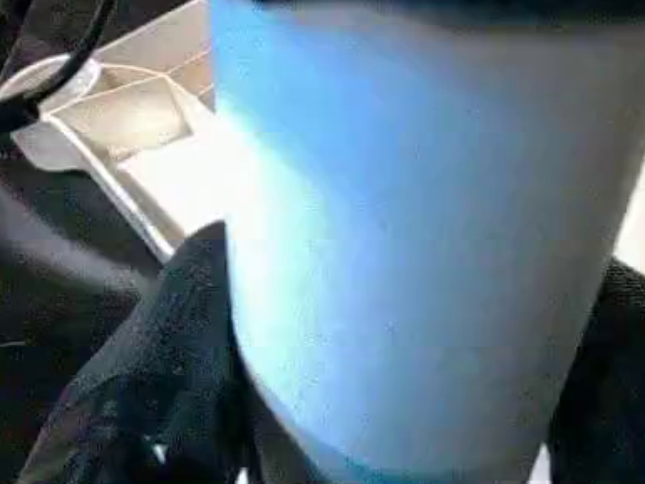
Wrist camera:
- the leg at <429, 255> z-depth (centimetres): 5.3
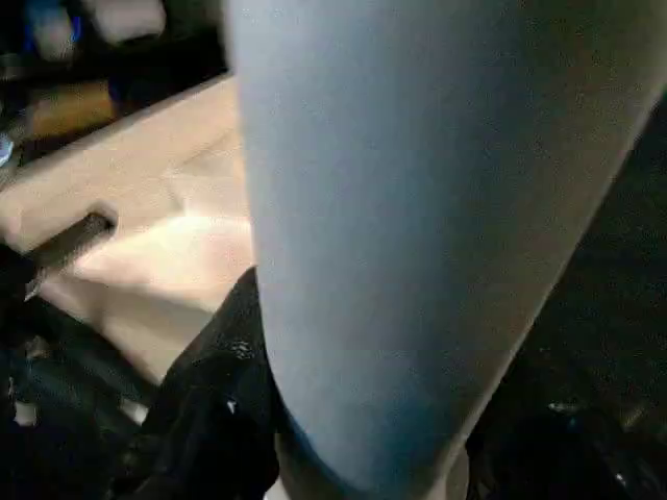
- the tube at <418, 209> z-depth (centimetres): 4.4
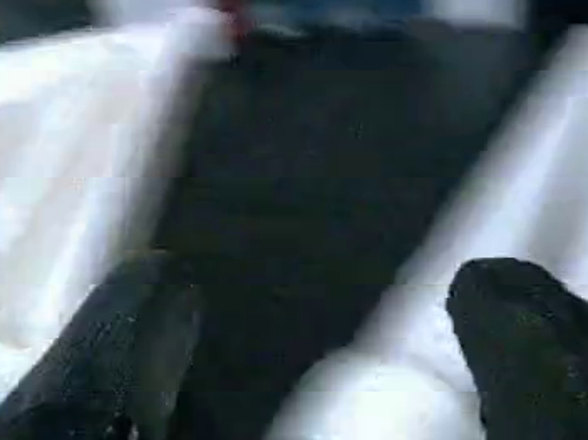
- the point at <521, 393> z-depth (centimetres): 8.3
